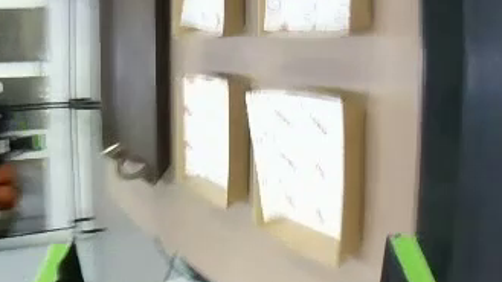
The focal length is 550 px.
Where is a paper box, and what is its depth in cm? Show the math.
Pixel: (304, 131)
Opposite edges: (305, 92), (305, 255)
Span in pixels = 255 - 92 = 163 px
True span: about 15.2 cm
Distance from the camera = focal length * true span / span in pixels = 550 * 15.2 / 163 = 51.3 cm
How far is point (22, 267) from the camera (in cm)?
418.1
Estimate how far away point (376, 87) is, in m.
0.435
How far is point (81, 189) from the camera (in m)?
4.457
